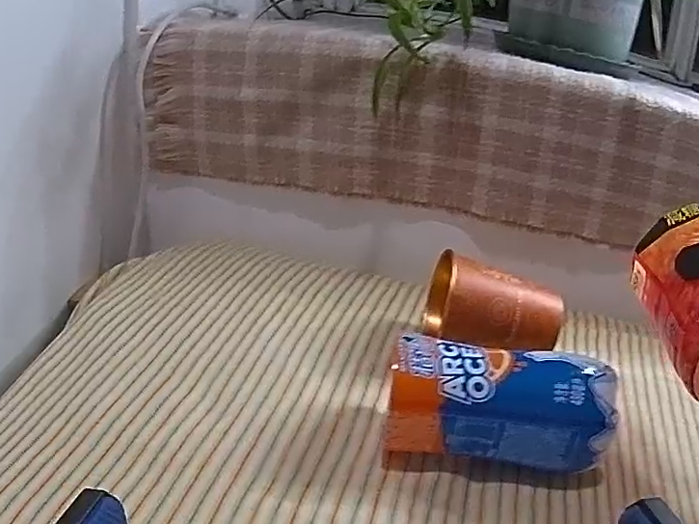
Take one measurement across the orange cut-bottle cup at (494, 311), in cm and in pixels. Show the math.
True span ≈ 9.5 cm
Endpoints: (429, 288), (558, 335)
Apparent span = √((558 − 429)² + (335 − 288)²) = 137 px
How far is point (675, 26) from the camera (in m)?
0.939
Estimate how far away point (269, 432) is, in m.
0.319
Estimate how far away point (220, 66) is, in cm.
43.8
